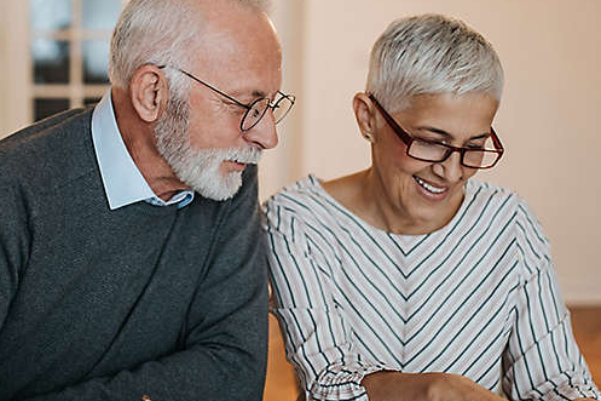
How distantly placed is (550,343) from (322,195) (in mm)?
503

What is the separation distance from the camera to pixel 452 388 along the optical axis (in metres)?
1.35

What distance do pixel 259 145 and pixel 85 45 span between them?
4.95 metres

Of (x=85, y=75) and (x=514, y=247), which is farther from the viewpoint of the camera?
(x=85, y=75)

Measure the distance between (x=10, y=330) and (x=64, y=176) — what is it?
0.84 feet

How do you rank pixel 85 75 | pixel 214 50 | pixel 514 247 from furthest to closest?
pixel 85 75 > pixel 514 247 > pixel 214 50

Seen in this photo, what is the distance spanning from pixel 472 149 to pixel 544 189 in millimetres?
4959

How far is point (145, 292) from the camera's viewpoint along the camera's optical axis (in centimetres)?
158

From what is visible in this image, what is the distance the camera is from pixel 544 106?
21.0 ft

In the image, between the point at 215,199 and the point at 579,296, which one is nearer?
the point at 215,199

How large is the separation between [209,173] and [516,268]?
24.4 inches

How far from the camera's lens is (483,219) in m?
1.86

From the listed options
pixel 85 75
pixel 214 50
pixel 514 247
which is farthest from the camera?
pixel 85 75

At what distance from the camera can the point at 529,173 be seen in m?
6.43

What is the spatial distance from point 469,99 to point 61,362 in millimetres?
819

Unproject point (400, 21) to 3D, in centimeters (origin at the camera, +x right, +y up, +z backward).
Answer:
(18, 31, -171)

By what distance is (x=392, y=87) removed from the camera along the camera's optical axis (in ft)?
5.68

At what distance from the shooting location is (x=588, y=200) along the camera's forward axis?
21.5 feet

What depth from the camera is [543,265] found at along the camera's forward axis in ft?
5.94

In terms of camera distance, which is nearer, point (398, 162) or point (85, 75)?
point (398, 162)

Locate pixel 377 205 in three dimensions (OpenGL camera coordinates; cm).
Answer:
(15, -1, -186)

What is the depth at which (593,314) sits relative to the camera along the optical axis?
20.4ft

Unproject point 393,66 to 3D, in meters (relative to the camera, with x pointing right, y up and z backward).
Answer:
(0.16, 0.24, -1.71)
